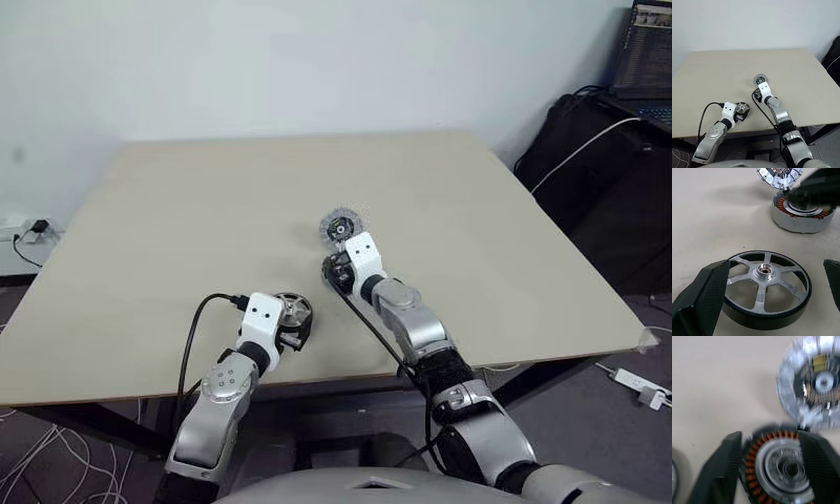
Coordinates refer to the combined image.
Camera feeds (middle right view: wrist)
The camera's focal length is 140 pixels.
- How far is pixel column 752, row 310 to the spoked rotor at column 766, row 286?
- 2.3 cm
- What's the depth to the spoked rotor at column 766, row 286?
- 10.8 cm
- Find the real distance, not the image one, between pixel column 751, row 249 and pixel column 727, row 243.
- 3.3 cm
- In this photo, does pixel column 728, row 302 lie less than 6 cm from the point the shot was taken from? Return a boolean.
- false
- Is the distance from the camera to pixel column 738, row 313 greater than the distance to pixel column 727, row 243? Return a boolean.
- false
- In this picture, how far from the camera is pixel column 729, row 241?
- 18.9 cm
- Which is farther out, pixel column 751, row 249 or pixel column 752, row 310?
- pixel column 751, row 249
